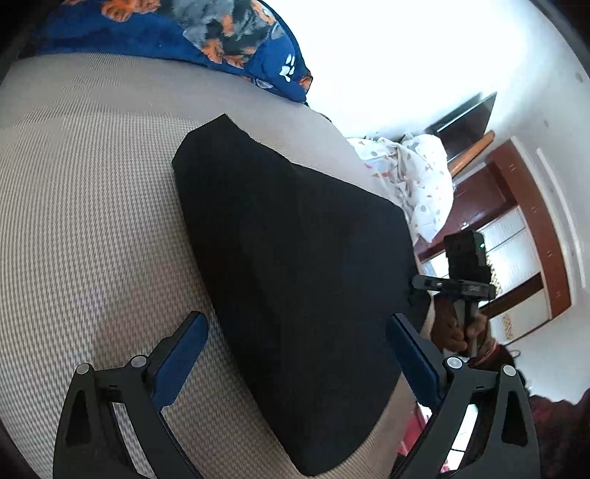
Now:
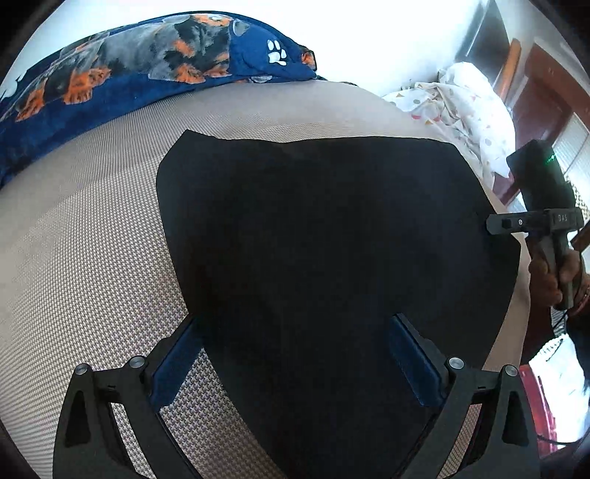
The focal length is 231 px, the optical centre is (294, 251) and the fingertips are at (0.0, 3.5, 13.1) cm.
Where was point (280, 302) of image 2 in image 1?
[279, 303]
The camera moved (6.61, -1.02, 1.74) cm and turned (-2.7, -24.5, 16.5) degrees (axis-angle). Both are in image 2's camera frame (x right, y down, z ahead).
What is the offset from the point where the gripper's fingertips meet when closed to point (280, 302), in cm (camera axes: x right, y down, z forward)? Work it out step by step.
Match in image 1: (279, 303)
Lens distortion: small
Without the rotation = (279, 303) rotated by (2.7, 24.5, -16.5) degrees = (395, 283)
Parallax in x = 395 - 280 = 115 px
Pixels from centre = 395 - 294 = 101 px
Depth = (focal length * move right - pixels from centre * move ahead) / parallax = (231 * 6.61 - 101 * 1.74) / 115 = (1526.91 - 175.74) / 115 = 1351.17 / 115 = 11.7 cm
Right of the camera = (x - centre x) * depth / focal length = (280 - 294) * 11.7 / 231 = -0.7 cm
Down from the camera = (y - centre y) * depth / focal length = (302 - 251) * 11.7 / 231 = 2.6 cm
From the fingertips = (right, down, depth) - fingertips = (-0.7, 2.6, 11.7) - (0.0, 3.5, 13.1) = (-0.7, -0.9, -1.4) cm
Between the fingers? maybe
